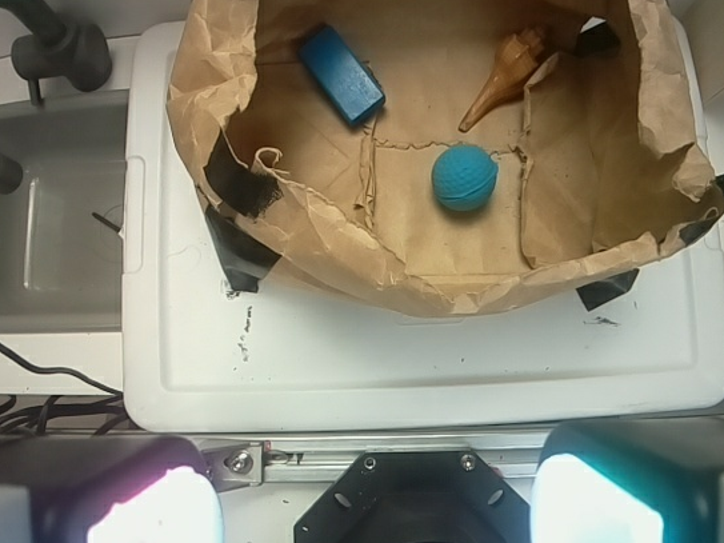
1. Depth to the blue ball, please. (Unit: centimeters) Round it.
Approximately 27 centimeters
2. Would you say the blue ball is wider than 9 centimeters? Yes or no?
No
